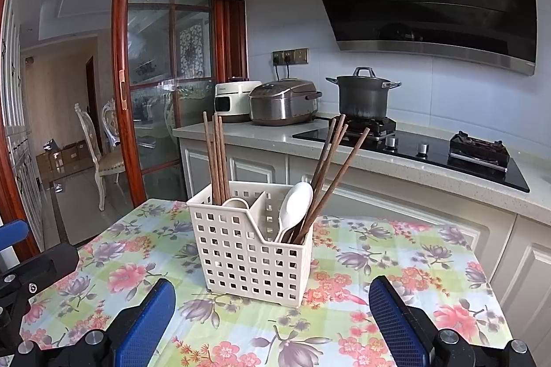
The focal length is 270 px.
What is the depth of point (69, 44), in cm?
314.8
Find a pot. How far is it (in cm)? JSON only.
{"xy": [362, 95], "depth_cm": 85.9}
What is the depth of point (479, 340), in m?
0.255
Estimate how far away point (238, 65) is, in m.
1.588
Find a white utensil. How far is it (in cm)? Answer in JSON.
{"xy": [297, 203], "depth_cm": 32.3}
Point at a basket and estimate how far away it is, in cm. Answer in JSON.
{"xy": [240, 262], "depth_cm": 33.8}
